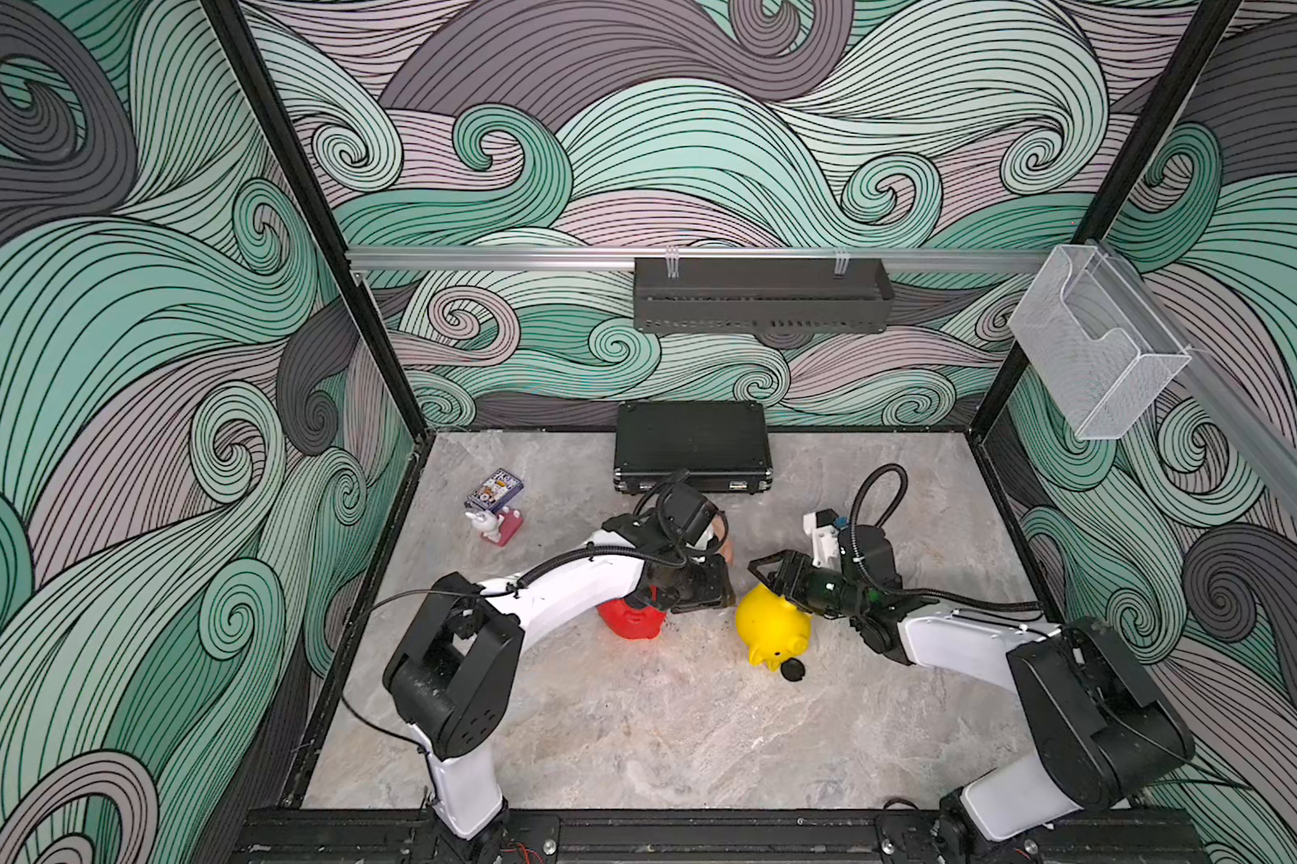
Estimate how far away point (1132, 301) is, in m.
0.825
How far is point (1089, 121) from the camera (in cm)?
82.8
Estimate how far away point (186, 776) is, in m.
0.683
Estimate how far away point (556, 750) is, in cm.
83.2
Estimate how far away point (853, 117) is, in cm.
82.6
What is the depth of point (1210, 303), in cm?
74.3
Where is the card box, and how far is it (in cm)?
(494, 492), 110.8 cm
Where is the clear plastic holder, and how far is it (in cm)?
(1092, 341), 81.3 cm
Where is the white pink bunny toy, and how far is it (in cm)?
(498, 528), 102.8 cm
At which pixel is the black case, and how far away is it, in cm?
(725, 445), 114.9 cm
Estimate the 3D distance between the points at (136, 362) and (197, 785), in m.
0.492
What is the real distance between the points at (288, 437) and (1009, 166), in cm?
114.0
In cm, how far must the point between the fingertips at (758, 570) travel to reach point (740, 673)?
15.9
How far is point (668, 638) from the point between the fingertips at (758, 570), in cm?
18.2
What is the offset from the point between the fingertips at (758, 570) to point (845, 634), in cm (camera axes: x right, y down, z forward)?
14.4, 10.8, 3.6
